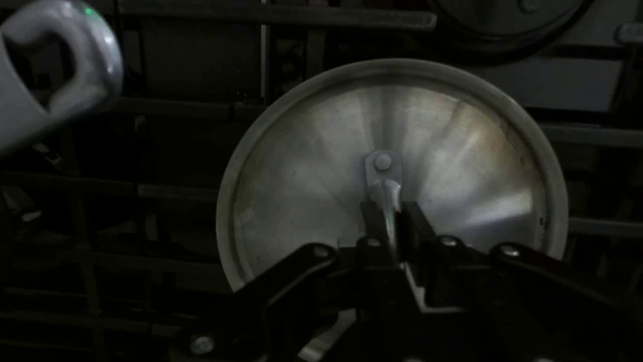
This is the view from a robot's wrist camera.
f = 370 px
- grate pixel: (x=301, y=16)
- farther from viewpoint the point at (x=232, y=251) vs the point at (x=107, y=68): the point at (x=232, y=251)
